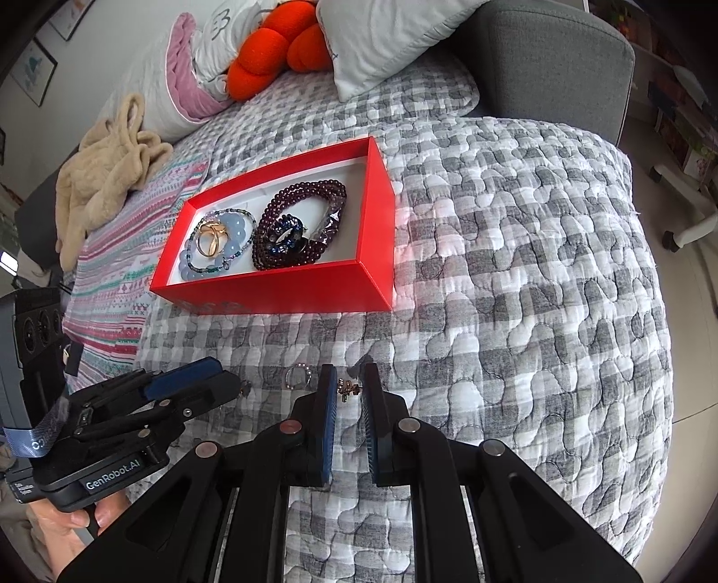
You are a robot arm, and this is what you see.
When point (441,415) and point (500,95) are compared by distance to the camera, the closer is point (441,415).
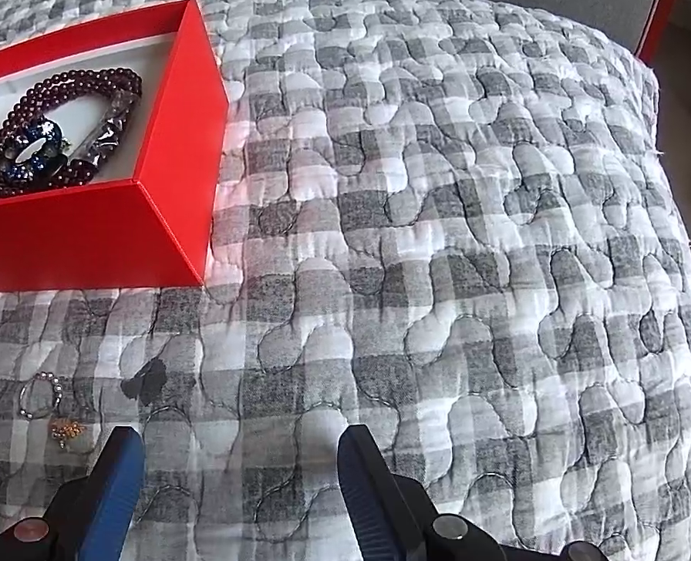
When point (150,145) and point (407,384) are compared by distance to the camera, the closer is point (150,145).
